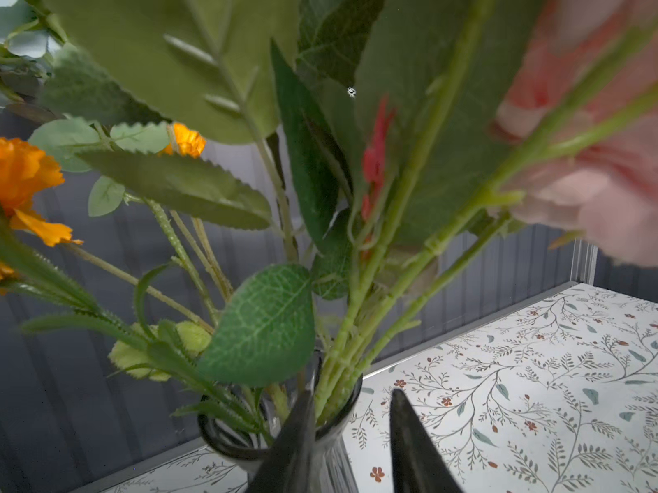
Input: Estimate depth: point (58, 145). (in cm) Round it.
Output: 19 centimetres.
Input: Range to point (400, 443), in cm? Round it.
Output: 7 centimetres.
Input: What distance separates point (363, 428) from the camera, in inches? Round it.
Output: 15 inches.
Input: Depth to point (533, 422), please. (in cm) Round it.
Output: 35 centimetres.
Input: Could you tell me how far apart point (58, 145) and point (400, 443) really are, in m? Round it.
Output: 0.25 metres.
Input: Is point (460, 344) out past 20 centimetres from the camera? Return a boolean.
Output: True
